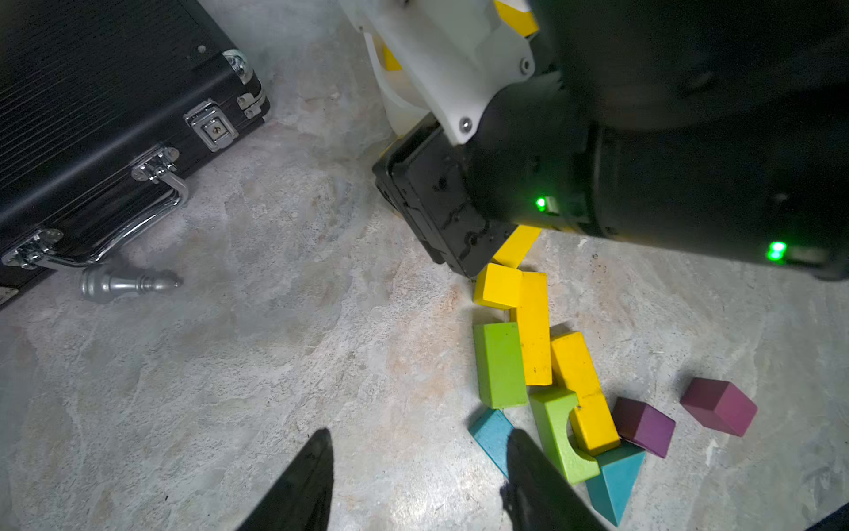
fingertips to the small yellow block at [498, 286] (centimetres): 17
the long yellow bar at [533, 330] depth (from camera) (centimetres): 26
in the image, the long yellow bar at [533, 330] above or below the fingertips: above
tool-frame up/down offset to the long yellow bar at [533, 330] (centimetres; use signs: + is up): -7
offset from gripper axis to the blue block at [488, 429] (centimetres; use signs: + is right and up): 6, -12
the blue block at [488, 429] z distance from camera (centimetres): 24
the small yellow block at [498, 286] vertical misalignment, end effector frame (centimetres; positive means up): -3
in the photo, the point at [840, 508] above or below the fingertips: below
